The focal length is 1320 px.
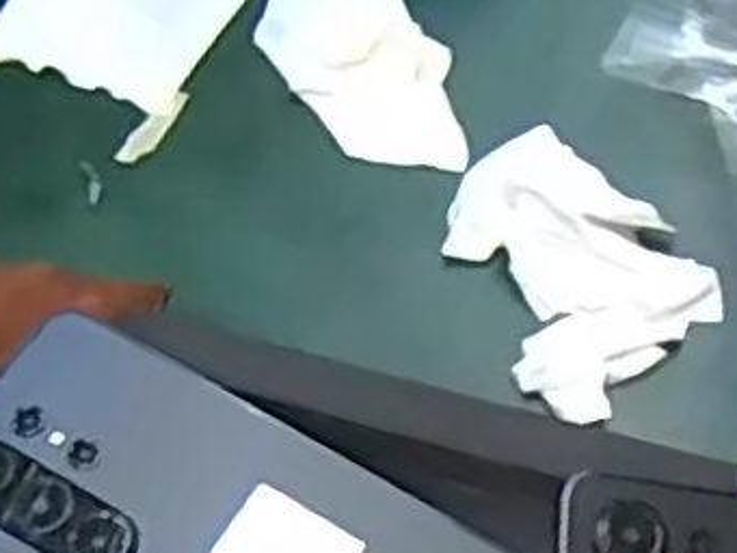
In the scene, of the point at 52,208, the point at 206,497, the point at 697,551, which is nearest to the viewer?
the point at 697,551

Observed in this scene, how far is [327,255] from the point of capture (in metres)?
0.48

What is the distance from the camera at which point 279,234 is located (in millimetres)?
482

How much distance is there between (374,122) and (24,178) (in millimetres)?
133

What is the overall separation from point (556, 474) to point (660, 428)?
2.24 inches

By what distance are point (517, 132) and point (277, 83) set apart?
3.87 inches

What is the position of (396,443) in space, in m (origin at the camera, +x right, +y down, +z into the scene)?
(0.008, 0.050, 0.398)

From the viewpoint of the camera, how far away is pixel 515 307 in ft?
1.49

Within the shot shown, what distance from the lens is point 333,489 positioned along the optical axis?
0.39 meters

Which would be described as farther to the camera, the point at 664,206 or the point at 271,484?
the point at 664,206

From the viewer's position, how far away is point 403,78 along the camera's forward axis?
19.99 inches

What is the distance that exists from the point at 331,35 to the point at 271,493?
21.5 centimetres

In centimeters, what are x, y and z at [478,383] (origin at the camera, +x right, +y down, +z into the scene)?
(3.7, 3.6, 43.8)

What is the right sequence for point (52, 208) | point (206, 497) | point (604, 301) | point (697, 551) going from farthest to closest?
point (52, 208) > point (604, 301) > point (206, 497) > point (697, 551)

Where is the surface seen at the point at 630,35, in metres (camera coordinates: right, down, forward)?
(0.099, -0.092, 0.499)

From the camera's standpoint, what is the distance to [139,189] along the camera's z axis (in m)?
0.50

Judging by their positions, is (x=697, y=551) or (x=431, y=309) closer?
(x=697, y=551)

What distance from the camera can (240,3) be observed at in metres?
0.55

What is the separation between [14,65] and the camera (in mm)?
540

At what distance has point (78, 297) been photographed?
1.540 feet

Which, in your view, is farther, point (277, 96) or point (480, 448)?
point (277, 96)

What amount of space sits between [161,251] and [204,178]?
37mm

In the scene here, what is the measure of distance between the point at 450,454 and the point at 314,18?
22.1cm
